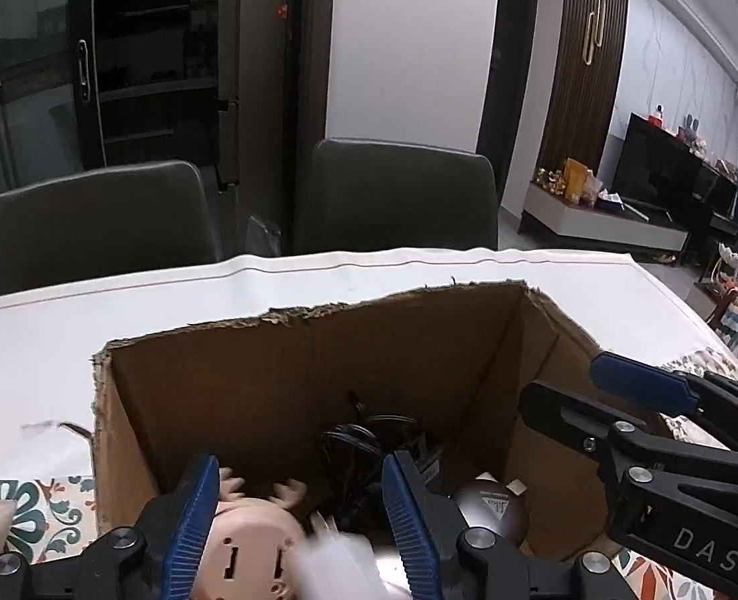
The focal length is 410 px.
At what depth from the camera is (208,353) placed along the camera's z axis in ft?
0.541

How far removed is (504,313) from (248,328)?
6.02 inches

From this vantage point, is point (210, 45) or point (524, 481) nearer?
point (524, 481)

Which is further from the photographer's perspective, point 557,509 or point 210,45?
point 210,45

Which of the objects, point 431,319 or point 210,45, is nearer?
point 431,319

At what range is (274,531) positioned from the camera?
0.169m

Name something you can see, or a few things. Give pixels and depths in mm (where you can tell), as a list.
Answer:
- white charger (349, 591)
- plain white cover (39, 371): 297 mm
- cardboard box (306, 398): 207 mm

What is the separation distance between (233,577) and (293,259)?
41.1cm

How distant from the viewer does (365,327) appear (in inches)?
7.81

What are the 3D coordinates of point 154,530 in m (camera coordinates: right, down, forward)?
(-0.044, 0.048, 0.067)

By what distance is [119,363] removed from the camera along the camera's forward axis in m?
0.145

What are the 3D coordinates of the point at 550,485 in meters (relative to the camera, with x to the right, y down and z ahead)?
(0.120, 0.111, 0.223)

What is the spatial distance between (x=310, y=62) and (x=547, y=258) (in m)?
0.909

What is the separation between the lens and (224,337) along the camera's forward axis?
16.5cm

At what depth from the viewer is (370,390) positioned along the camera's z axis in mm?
227

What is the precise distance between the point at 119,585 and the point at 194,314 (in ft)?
1.255

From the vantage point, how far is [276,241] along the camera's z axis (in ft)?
5.358

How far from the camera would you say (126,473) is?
0.400 ft
